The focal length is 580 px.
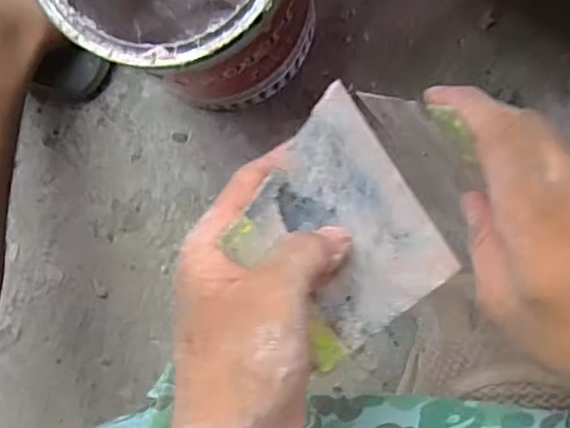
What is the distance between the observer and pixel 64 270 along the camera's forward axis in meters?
0.582

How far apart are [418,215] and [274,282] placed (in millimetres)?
111

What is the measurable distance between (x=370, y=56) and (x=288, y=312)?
0.370 meters

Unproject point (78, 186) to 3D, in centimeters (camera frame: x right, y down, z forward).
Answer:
(-20.7, -2.7, 57.5)

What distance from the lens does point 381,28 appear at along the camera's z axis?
523 mm

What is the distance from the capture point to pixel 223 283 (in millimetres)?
228

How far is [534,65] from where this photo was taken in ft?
1.656

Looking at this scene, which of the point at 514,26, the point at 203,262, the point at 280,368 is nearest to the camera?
the point at 280,368

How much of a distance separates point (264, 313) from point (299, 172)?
0.252 feet

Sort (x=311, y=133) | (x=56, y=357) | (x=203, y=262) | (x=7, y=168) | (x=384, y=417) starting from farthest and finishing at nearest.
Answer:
(x=56, y=357)
(x=7, y=168)
(x=384, y=417)
(x=311, y=133)
(x=203, y=262)

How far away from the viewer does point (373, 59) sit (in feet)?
1.731

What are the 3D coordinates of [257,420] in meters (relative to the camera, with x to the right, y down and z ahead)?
(-0.010, 0.078, 0.218)

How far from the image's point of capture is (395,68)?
52.6 centimetres

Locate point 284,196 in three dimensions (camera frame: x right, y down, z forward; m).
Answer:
(0.000, -0.008, 0.261)

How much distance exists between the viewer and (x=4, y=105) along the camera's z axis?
45.5cm

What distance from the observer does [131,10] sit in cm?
50.3

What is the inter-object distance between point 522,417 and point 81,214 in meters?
0.439

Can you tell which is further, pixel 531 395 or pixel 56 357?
pixel 56 357

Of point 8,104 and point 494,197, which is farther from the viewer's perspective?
point 8,104

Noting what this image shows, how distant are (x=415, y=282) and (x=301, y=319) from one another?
0.096 meters

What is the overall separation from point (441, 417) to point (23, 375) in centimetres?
45.9

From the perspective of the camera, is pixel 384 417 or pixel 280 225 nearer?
pixel 280 225

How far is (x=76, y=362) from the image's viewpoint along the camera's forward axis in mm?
592
